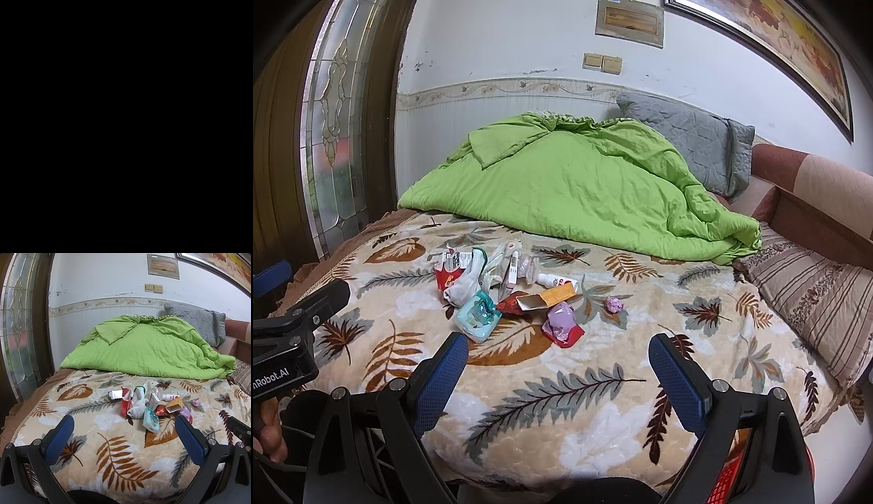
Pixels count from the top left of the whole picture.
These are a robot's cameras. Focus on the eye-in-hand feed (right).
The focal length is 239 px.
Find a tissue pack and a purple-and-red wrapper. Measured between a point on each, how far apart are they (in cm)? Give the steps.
Tissue pack: pixel (480, 316), depth ≈ 32.7 cm
Purple-and-red wrapper: pixel (563, 324), depth ≈ 34.8 cm
Gap in the image plane ≈ 12.2 cm
Depth gap = 34.8 - 32.7 = 2.1 cm
Distance = sqrt(gap in the image plane^2 + depth gap^2) = sqrt(12.2^2 + 2.1^2) = 12.4 cm
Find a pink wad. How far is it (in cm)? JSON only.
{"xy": [616, 305], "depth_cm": 42.0}
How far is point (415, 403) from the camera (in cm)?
6.0
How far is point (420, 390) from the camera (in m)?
0.066
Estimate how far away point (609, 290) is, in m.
0.492
